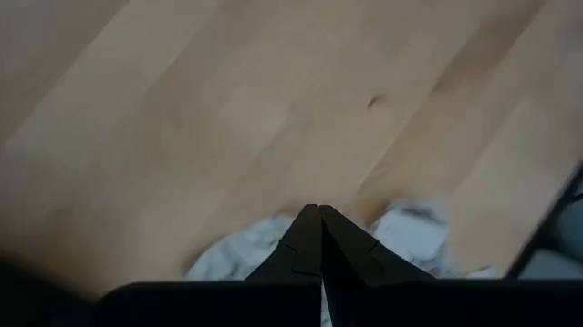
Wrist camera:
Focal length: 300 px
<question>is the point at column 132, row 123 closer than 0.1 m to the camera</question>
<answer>No.</answer>
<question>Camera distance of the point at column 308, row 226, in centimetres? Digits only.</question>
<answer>8.4</answer>
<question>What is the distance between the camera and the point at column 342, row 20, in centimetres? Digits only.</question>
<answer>23.5</answer>
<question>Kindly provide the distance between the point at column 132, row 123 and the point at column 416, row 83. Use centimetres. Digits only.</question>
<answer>23.2</answer>
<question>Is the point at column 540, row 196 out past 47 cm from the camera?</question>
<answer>No.</answer>
